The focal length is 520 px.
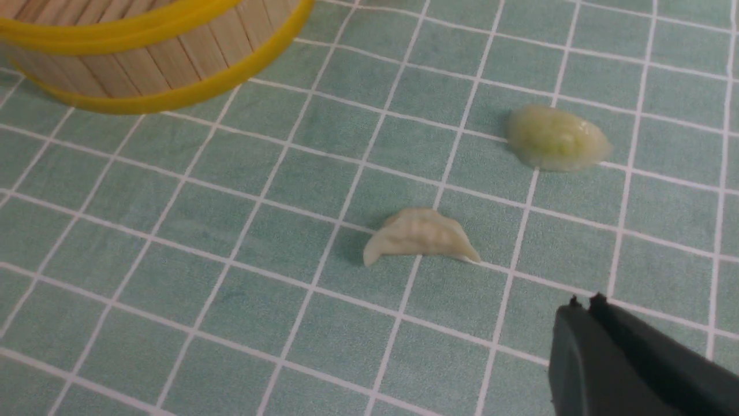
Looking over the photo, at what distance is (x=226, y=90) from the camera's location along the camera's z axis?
34.3 cm

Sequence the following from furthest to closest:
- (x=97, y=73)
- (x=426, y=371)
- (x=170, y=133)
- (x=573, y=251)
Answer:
(x=170, y=133)
(x=97, y=73)
(x=573, y=251)
(x=426, y=371)

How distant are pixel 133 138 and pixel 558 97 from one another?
0.27 metres

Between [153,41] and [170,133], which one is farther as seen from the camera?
[170,133]

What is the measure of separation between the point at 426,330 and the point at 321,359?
0.178 feet

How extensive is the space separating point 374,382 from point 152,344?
0.12 metres

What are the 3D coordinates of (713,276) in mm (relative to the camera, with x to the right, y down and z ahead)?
(168, 30, 266)

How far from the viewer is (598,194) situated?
29.1cm

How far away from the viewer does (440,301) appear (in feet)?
0.89

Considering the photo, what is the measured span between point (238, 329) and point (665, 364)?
222 mm

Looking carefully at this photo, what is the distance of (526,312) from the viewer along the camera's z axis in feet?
0.86

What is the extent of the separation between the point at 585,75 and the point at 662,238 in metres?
0.11

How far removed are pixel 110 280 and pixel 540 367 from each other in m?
0.23

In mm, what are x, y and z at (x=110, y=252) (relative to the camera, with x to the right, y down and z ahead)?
(-152, 20, 297)

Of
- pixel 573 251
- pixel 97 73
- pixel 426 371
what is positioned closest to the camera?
pixel 426 371

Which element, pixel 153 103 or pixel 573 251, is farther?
pixel 153 103

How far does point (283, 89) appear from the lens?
0.34 metres

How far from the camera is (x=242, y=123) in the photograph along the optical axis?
13.05 inches

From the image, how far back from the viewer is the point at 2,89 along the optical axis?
357mm

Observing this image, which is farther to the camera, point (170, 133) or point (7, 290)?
point (170, 133)

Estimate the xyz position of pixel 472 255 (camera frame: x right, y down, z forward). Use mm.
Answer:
(48, 20, 272)

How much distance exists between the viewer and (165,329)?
0.27m

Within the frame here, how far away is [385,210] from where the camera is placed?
297 millimetres
